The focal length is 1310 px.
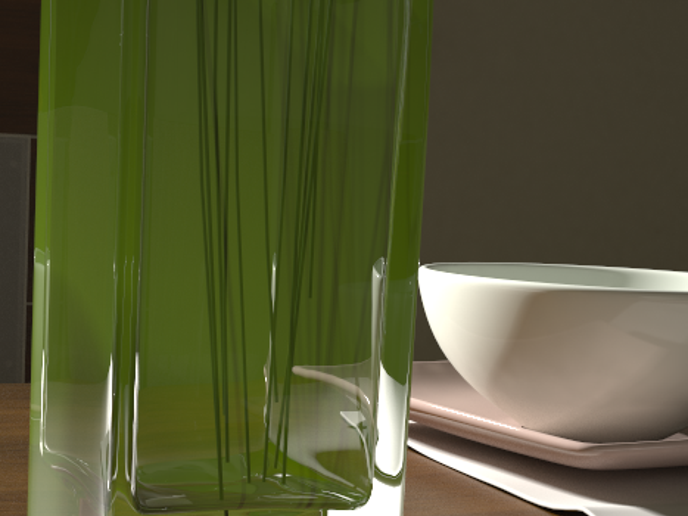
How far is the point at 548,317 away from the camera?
75 centimetres

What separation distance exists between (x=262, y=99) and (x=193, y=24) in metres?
0.03

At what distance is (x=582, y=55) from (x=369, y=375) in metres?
3.54

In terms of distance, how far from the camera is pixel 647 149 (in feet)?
13.2

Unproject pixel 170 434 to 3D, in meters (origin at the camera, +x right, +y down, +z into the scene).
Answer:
(-0.06, 0.06, 0.42)

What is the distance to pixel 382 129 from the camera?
450mm

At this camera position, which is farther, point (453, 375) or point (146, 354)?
point (453, 375)

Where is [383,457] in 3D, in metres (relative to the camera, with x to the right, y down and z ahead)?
(0.01, 0.07, 0.46)

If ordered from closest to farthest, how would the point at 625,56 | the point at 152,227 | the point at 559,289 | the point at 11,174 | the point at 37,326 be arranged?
the point at 152,227, the point at 37,326, the point at 559,289, the point at 11,174, the point at 625,56

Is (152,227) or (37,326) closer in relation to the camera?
(152,227)

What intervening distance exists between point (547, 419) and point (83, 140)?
0.44 metres

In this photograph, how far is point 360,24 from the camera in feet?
1.45

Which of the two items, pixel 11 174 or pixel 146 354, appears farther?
pixel 11 174

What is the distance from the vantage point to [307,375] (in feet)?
1.45

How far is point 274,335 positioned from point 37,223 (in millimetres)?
121

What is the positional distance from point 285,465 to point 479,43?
3367 mm

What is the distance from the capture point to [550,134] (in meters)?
3.85

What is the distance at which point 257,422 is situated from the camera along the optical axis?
1.43 feet

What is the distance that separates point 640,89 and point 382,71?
366 centimetres

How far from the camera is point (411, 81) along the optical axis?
455 mm

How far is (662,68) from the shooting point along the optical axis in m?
4.02

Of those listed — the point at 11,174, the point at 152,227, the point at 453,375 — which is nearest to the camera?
the point at 152,227

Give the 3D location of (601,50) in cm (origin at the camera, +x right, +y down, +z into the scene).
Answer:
(73, -59, 391)
